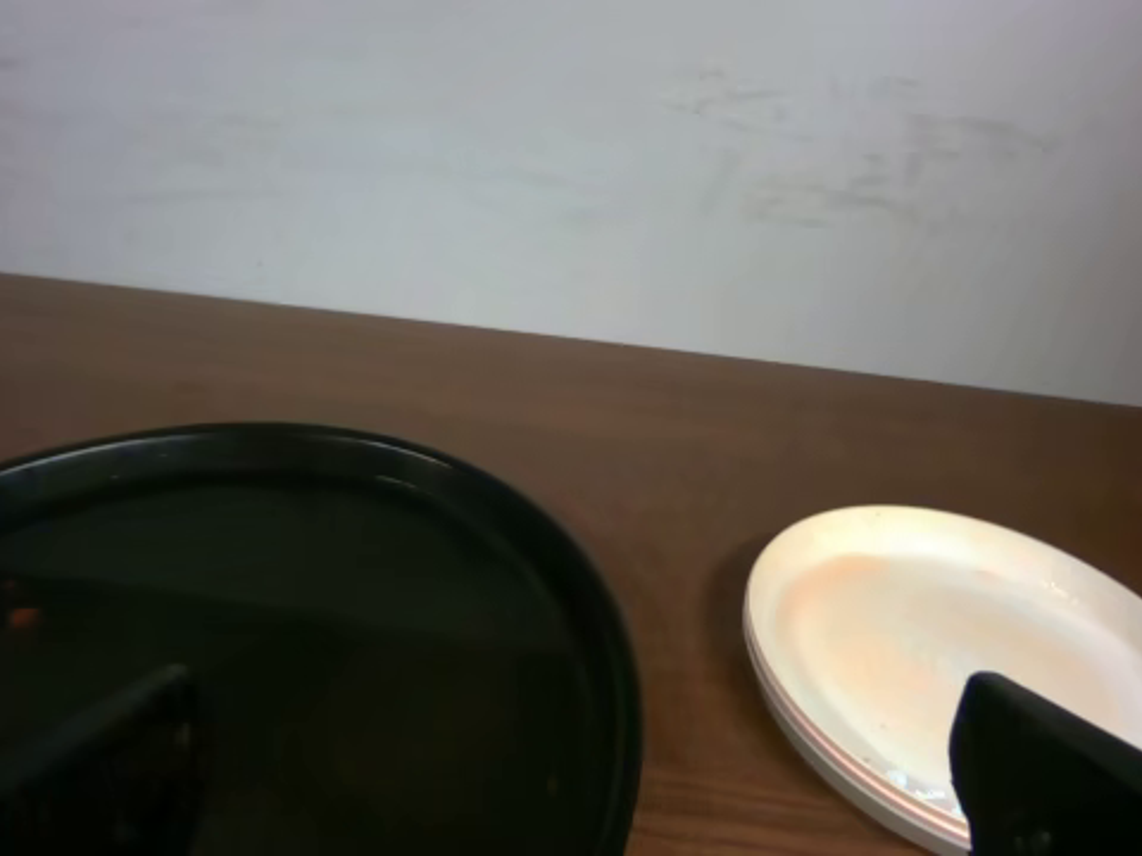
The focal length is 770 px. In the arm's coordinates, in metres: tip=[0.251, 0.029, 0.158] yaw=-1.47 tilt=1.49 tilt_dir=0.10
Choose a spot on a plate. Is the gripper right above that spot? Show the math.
Plate: pixel (905, 598)
Spot straight below the gripper: below the picture
Error right in the picture ≈ 0.168 m
Error up in the picture ≈ 0.222 m
Picture right, in the arm's axes = (cos(yaw), sin(yaw)) = (cos(-1.47), sin(-1.47)) = (0.101, -0.995)
Picture up, in the arm's axes = (-sin(yaw), cos(yaw)) = (0.995, 0.101)
Move = error right × picture right + error up × picture up = 0.168 × (0.101, -0.995) + 0.222 × (0.995, 0.101) = (0.238, -0.145) m
Goal = tip + move = (0.251, 0.029) + (0.238, -0.145) = (0.489, -0.116) m
Length of the move = √(0.238² + (-0.145)²) = 0.279 m
Lined up (within 0.02 m)? 0.279 ≥ 0.02, so no
